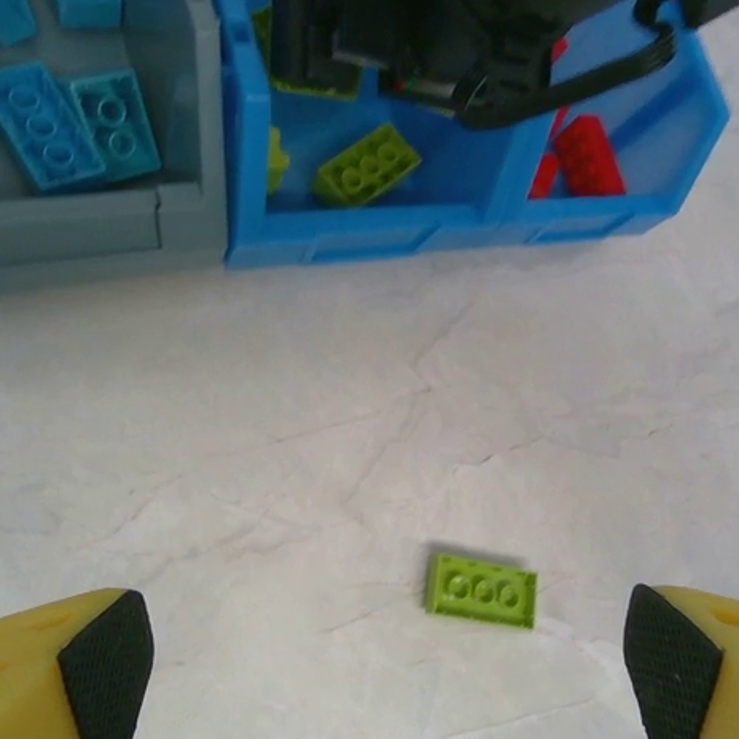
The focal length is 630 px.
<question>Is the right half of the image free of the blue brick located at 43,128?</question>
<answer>yes</answer>
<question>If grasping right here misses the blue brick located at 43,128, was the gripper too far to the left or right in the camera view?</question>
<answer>right</answer>
